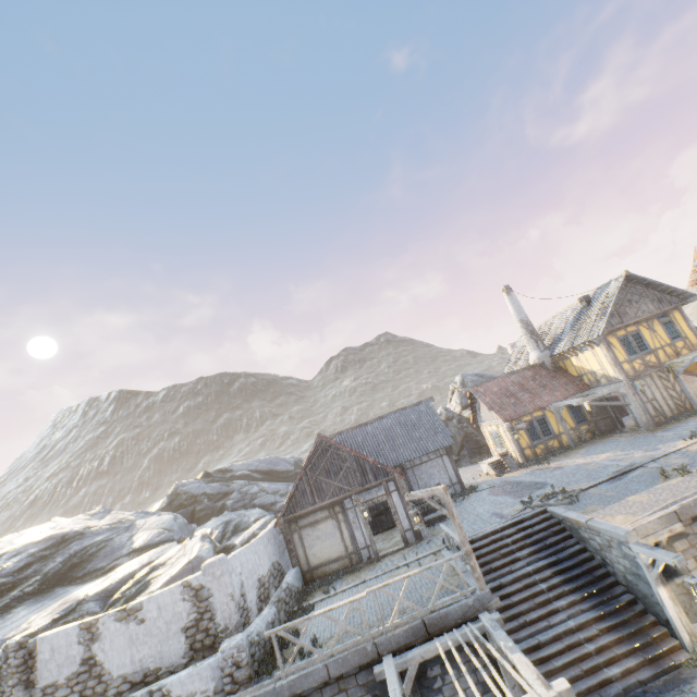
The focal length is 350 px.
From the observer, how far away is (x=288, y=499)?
50.2 feet

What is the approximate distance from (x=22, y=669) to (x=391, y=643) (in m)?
10.9

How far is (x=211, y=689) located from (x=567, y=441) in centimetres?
2233

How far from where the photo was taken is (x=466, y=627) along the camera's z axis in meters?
9.04

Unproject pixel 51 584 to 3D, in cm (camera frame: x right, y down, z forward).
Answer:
(-1565, 1243, 1838)

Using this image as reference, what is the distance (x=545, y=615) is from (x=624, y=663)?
2.02 meters

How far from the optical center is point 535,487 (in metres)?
17.3

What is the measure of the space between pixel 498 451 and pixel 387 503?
32.8 feet

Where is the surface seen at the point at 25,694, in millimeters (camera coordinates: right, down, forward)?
(-9345, 10007, 10086)

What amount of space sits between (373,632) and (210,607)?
16.7 feet

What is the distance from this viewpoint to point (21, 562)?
737 inches

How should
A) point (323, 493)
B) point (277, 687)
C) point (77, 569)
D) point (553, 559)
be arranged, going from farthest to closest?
point (77, 569) → point (323, 493) → point (553, 559) → point (277, 687)

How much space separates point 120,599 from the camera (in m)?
15.2

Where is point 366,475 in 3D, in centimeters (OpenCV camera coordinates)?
(84, 590, 1620)

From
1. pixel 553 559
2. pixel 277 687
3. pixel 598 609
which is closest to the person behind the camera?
pixel 277 687

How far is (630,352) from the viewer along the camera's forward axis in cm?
2089

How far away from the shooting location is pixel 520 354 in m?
31.4

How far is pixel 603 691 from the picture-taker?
928 centimetres

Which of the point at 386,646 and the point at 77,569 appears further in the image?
the point at 77,569

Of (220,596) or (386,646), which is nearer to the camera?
(386,646)

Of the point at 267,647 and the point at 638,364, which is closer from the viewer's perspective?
the point at 267,647

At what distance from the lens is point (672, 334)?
21.2m

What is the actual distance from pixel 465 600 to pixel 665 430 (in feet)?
53.7
